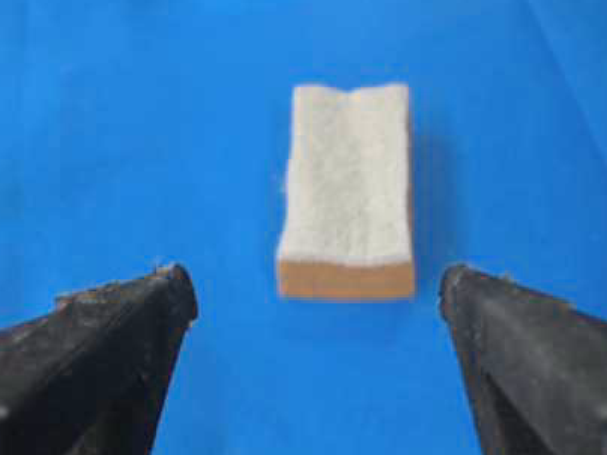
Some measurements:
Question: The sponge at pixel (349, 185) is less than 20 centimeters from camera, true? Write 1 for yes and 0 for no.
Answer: 0

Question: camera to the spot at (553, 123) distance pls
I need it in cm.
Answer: 47.8 centimeters

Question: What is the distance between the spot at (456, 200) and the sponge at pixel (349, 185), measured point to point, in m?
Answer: 0.054 meters

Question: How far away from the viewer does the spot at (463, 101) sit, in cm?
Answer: 49.3 centimeters

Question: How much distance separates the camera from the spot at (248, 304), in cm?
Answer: 41.3 centimeters

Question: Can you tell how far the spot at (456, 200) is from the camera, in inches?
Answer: 17.6 inches

